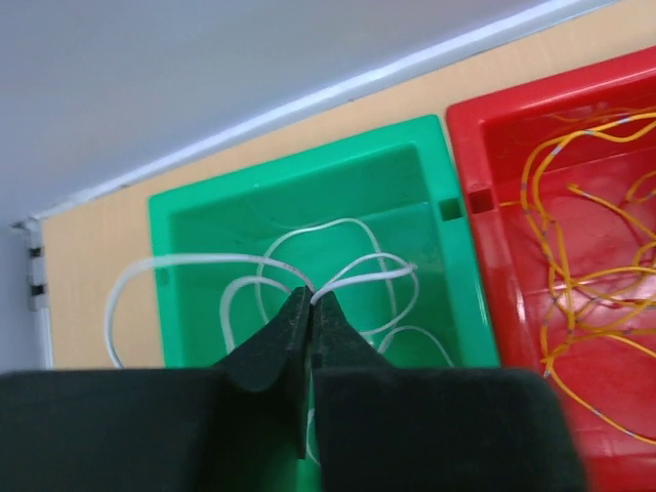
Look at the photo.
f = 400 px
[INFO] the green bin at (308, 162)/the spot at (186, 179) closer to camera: the green bin at (308, 162)
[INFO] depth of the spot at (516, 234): 18.9 cm
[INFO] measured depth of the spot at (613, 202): 17.9 cm
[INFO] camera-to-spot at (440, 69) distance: 21.6 cm
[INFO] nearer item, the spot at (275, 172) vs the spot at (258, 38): the spot at (275, 172)
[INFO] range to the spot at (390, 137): 13.7 cm
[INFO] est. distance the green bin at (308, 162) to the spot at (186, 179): 13.8 cm
